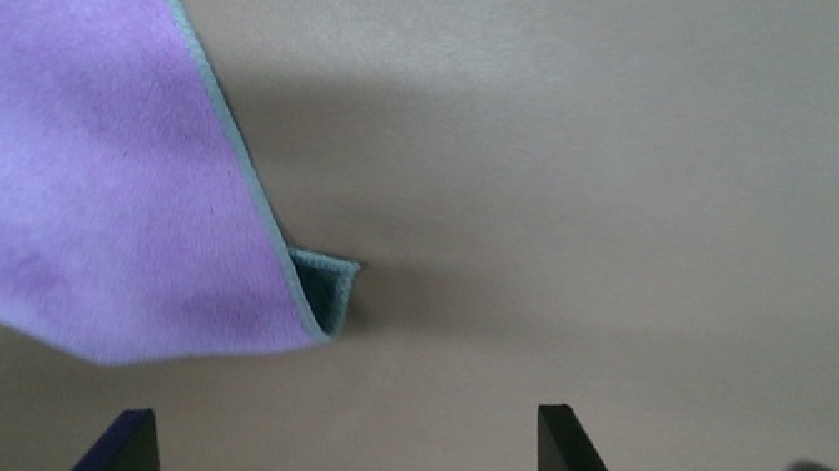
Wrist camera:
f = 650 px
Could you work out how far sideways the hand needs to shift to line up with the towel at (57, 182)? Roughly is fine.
0.12 metres left, roughly.
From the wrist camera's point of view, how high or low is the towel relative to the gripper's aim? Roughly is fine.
0.05 metres up in the tool frame.
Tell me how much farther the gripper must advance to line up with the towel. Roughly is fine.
0.10 metres along the approach axis.
